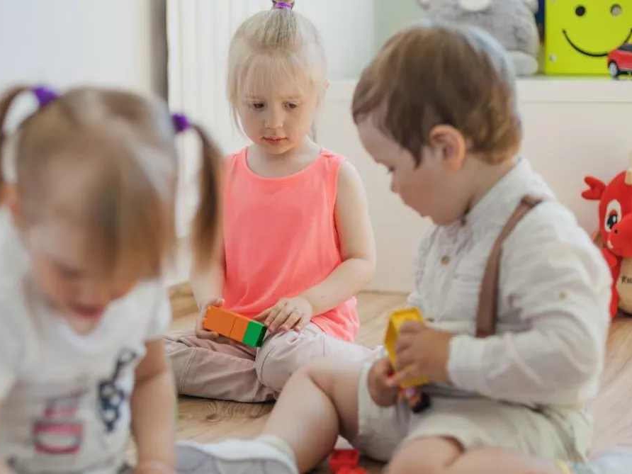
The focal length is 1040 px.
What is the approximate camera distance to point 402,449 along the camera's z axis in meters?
1.05

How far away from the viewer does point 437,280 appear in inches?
44.2

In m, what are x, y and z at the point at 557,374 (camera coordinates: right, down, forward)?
(0.23, 0.13, 0.99)

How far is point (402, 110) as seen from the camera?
1.03 metres

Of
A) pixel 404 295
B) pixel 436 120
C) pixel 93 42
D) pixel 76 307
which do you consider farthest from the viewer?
pixel 404 295

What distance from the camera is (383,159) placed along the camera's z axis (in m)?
1.07

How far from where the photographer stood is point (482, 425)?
41.4 inches

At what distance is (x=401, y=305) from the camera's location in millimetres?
2129

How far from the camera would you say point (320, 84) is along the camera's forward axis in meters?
1.55

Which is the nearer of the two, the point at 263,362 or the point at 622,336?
the point at 263,362

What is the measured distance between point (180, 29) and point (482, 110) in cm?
101

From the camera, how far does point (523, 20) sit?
2.34 meters

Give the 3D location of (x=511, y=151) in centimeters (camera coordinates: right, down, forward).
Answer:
(20, -9, 107)

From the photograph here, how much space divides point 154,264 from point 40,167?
0.11 meters

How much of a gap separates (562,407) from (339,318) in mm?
541

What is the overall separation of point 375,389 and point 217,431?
0.30 meters

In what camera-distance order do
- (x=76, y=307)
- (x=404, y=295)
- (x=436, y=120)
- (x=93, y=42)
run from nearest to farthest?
(x=76, y=307) → (x=436, y=120) → (x=93, y=42) → (x=404, y=295)

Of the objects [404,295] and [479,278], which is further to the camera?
[404,295]

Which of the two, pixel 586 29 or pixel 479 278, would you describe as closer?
pixel 479 278

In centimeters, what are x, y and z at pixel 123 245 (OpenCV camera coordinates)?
(-14, 1, 77)

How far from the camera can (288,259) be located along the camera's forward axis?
156 cm

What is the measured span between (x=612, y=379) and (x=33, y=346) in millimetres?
1043

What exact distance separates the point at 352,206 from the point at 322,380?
40 cm
